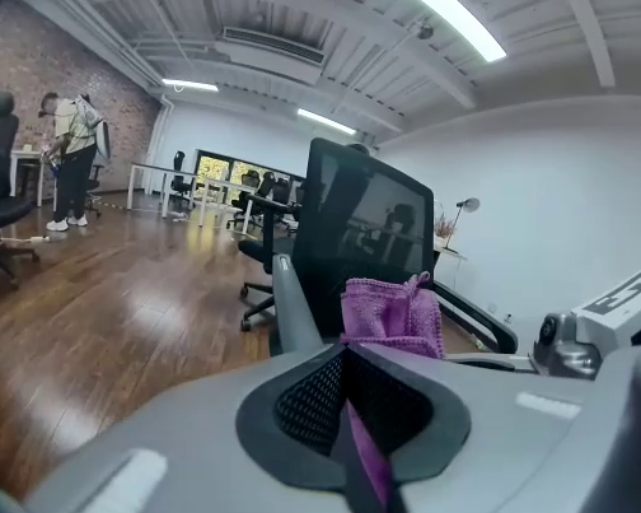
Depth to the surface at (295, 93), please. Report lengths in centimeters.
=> 335.9 cm
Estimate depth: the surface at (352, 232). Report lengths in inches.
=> 19.5 in
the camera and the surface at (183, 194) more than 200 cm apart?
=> yes
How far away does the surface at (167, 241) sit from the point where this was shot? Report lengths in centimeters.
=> 188.7 cm
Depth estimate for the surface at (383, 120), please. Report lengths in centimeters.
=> 303.7 cm
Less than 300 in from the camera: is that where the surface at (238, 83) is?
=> yes
